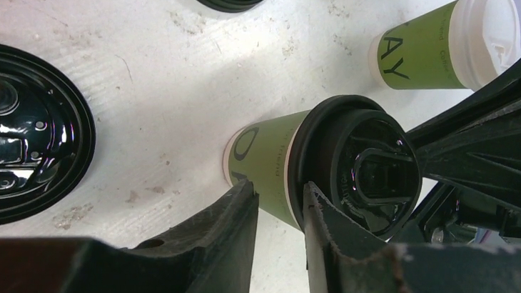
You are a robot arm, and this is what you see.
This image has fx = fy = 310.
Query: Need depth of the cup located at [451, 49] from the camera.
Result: 25.2 cm from the camera.
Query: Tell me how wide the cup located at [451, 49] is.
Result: The cup located at [451, 49]: about 7.6 cm.
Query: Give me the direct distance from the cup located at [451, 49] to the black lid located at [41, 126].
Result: About 29.4 cm, straight-line.
